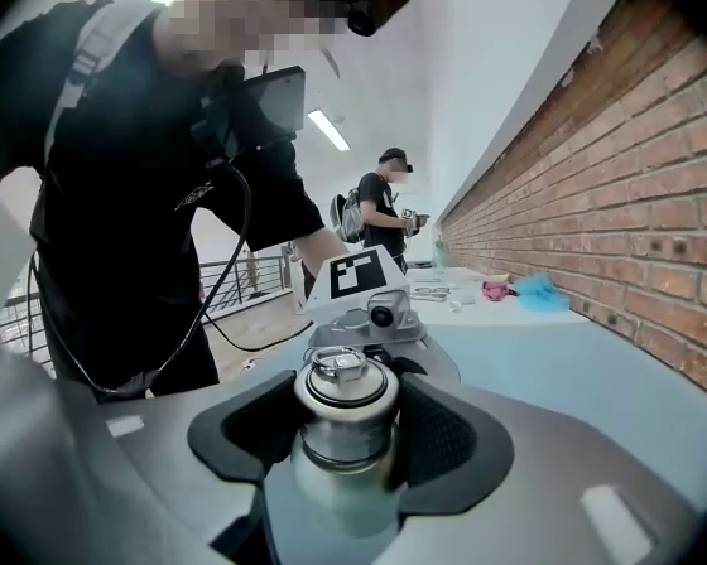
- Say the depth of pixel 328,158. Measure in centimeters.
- That's 374.1 cm.
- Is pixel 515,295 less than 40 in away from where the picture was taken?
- Yes.
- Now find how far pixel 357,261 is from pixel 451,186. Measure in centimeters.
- The distance is about 172.3 cm.
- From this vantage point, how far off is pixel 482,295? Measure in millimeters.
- Estimated at 692 mm.
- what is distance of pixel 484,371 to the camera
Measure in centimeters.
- That's 29.7 cm.
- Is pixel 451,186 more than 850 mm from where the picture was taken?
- Yes.
